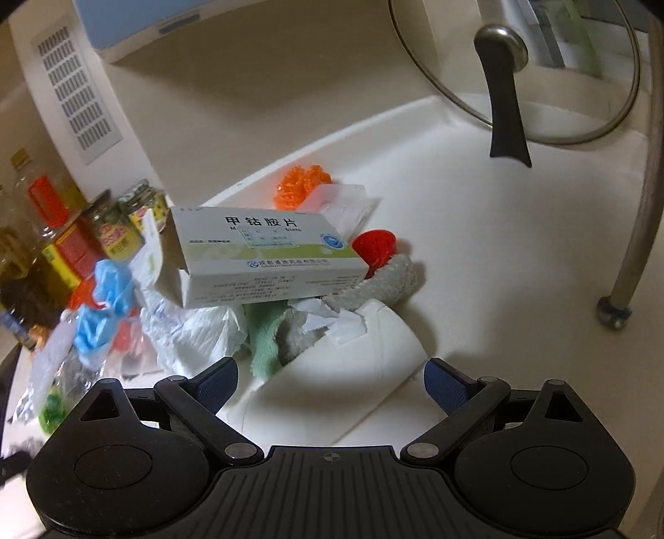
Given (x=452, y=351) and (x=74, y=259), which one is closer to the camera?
(x=452, y=351)

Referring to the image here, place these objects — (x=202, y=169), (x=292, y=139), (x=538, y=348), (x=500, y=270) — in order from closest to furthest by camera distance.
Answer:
(x=538, y=348), (x=500, y=270), (x=202, y=169), (x=292, y=139)

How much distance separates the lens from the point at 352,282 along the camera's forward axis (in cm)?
20.7

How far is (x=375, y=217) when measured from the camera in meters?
0.310

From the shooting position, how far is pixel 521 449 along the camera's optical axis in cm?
5.0

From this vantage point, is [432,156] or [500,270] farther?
[432,156]

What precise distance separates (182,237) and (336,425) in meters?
0.132

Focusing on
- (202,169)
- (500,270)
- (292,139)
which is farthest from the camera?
(292,139)

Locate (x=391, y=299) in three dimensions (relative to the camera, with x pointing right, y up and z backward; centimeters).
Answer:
(4.3, -0.9, -20.8)

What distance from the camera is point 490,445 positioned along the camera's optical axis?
0.054 m

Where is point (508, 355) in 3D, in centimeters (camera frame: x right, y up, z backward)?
(11.1, -4.4, -16.5)

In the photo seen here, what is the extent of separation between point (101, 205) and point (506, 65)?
57.5 cm

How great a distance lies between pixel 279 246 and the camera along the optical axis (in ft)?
0.603

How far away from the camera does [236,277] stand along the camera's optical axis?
0.153 m

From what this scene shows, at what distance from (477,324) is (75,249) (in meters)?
0.557

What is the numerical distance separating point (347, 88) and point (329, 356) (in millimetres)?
352

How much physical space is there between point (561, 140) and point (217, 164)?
45.0 centimetres

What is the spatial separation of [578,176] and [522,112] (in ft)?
0.466

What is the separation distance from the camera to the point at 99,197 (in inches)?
14.97

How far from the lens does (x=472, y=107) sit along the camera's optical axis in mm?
392

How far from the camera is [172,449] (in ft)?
0.174

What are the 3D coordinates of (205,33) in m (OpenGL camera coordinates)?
(-0.130, 0.267, -0.229)

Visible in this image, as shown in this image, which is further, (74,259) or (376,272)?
(74,259)
